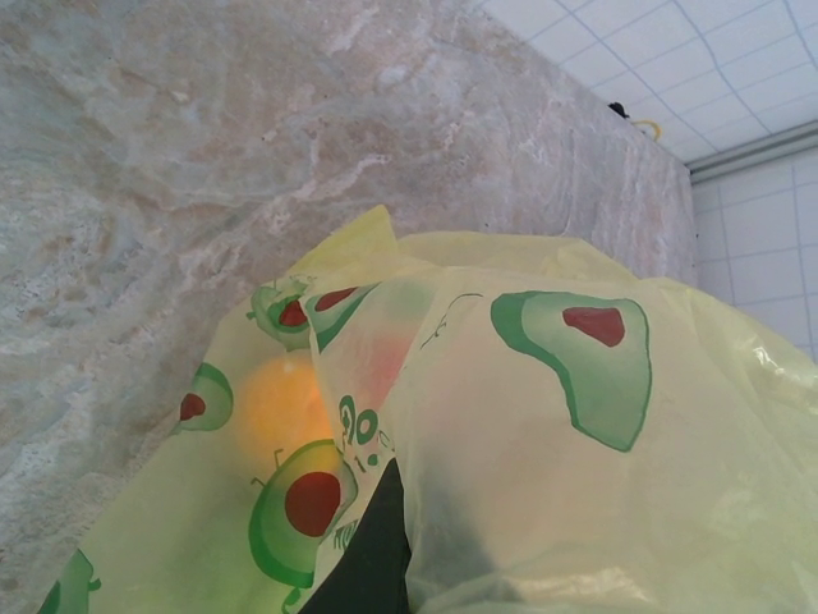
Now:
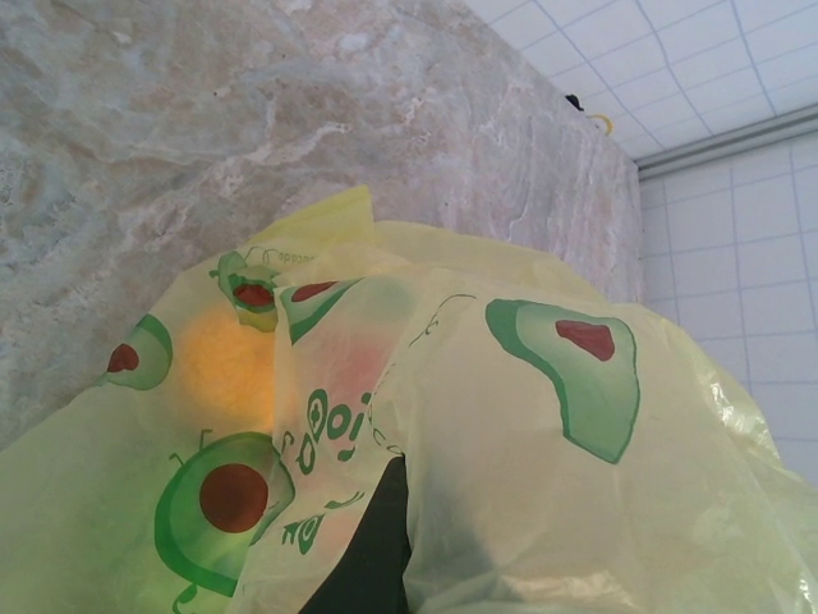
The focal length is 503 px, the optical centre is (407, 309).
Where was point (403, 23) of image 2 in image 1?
[440, 51]
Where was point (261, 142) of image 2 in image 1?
[306, 180]
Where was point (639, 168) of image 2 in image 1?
[691, 171]
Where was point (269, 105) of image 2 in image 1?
[312, 144]
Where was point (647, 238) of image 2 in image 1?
[701, 243]
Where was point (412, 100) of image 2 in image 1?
[450, 125]
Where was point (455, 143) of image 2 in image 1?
[494, 164]
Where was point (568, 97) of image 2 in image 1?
[611, 106]
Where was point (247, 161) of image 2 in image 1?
[293, 199]
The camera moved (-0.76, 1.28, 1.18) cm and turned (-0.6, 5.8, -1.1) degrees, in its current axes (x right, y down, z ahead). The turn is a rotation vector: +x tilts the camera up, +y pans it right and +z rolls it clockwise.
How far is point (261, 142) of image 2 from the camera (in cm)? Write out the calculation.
In image 1: (306, 180)
Lens distortion: small
With the camera's turn undone = (306, 180) rotated by (0.6, -5.8, 1.1) degrees = (254, 168)
Parallax in y = 168 - 142 = 26 px
Pixels from centre = 168 - 309 = -141 px
Depth = (focal length * move down - pixels from centre * move ahead) / parallax = (503 * 1.28 - (-141) * 1.18) / 26 = (643.84 - (-166.38)) / 26 = 810.22 / 26 = 31.2 cm
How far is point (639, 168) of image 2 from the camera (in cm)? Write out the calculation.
In image 1: (691, 171)
Lens distortion: small
With the camera's turn undone = (691, 171) rotated by (0.6, -5.8, 1.1) degrees = (630, 177)
Parallax in x = 630 - 639 = -9 px, too small to triangulate
Depth by eye: about 85.2 cm
